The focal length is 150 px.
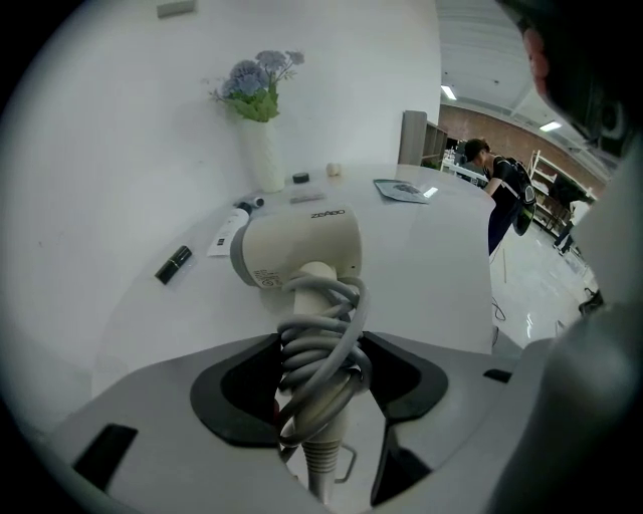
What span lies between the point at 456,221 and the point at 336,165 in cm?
35.7

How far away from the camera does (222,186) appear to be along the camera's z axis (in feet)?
1.075

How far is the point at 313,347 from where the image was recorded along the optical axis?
0.086m

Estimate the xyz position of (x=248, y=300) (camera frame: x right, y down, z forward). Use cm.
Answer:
(-8.2, 4.8, 16.2)

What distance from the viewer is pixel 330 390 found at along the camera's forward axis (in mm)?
77

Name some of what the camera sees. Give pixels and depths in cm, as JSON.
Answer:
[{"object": "handle", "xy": [319, 345], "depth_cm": 8.5}]

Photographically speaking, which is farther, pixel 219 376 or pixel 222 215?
pixel 222 215

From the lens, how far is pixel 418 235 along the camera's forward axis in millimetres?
221

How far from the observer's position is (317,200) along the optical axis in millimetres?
324

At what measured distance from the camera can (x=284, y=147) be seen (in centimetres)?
37.8

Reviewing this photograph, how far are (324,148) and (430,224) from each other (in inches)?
17.12

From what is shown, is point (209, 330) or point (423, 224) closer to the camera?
point (209, 330)

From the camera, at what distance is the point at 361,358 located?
0.083 m

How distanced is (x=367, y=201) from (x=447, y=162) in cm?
378.7

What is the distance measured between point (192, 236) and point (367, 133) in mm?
751

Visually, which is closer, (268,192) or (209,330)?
(209,330)

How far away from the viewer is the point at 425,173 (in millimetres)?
484

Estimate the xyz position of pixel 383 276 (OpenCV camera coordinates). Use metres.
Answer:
(0.075, 0.021, 0.173)
